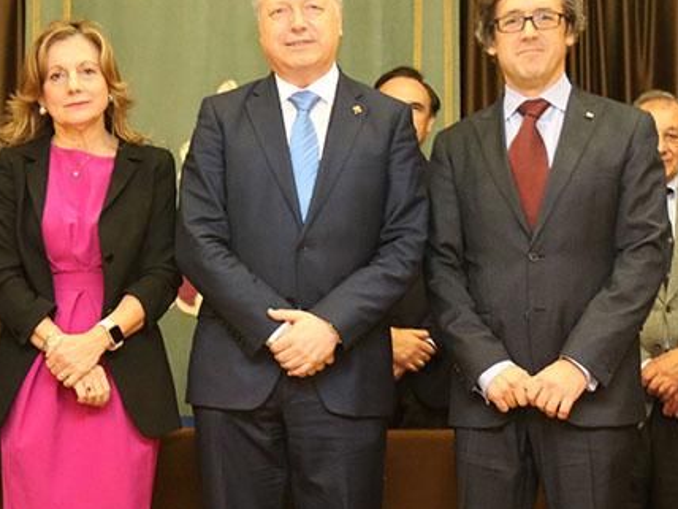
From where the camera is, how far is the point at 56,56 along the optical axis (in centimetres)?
379

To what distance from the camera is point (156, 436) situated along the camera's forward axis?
369cm

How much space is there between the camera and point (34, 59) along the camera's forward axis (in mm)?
3843

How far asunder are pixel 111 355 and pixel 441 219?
0.83 metres

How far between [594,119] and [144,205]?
106cm

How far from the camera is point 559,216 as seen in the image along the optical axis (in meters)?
3.54

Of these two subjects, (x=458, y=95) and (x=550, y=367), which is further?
(x=458, y=95)

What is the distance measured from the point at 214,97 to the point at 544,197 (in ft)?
2.61

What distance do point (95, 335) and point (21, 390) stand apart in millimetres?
243

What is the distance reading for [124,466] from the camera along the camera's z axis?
3676mm

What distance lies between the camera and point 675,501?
5.10 meters

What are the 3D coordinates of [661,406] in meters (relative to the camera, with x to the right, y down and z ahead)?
(1.01, 0.48, 5.11)

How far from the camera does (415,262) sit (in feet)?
11.9

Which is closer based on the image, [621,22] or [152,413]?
[152,413]

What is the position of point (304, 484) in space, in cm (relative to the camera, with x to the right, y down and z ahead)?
(-8, 52, 358)

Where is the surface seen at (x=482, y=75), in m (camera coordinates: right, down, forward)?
(0.56, -0.70, 6.40)

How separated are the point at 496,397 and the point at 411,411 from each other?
1227 mm

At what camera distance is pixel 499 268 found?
357 centimetres

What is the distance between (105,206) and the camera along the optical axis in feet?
12.3

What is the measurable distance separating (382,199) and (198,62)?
2.76 meters

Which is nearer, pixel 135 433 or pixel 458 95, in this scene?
pixel 135 433
